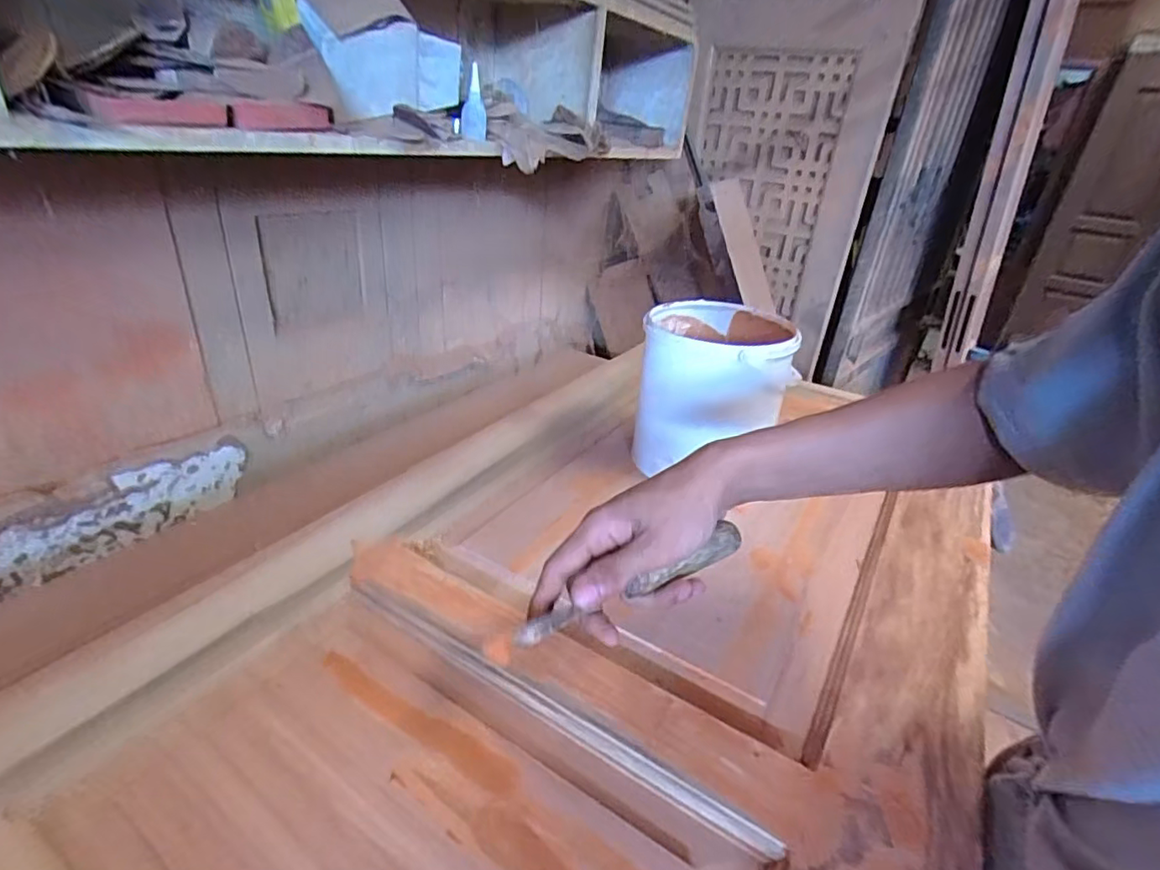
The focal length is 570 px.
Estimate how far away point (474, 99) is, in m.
0.793
